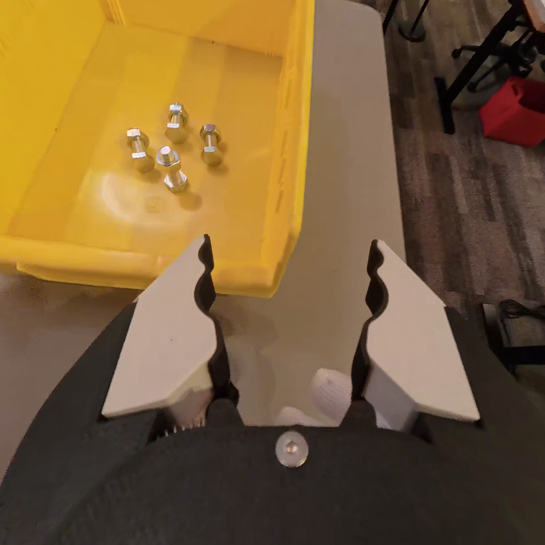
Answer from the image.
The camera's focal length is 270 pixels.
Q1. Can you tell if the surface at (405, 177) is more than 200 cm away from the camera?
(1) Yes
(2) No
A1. (2)

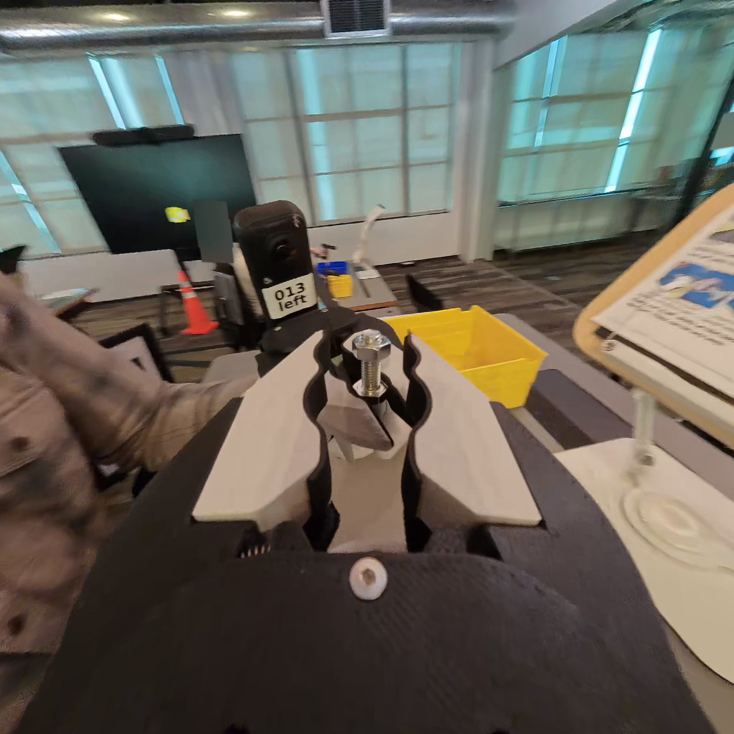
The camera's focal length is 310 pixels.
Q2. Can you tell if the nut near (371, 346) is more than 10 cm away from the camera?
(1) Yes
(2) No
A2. (1)

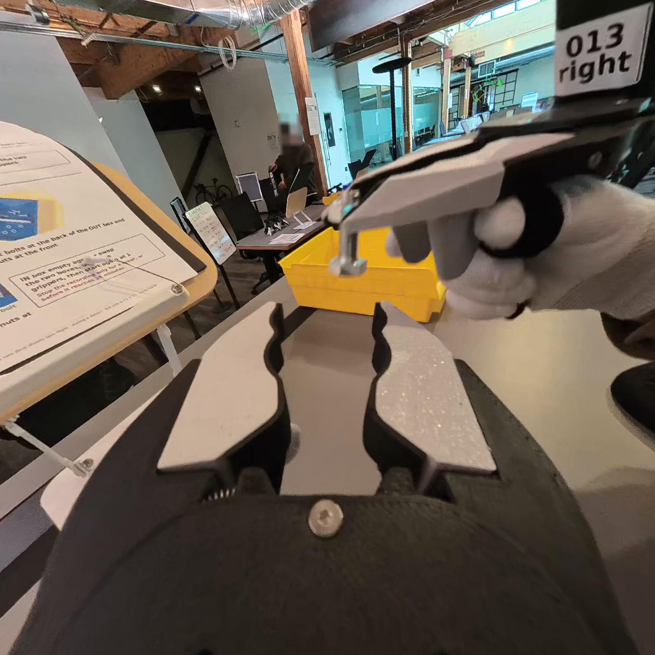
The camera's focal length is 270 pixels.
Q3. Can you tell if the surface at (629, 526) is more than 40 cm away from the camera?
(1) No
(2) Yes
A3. (1)

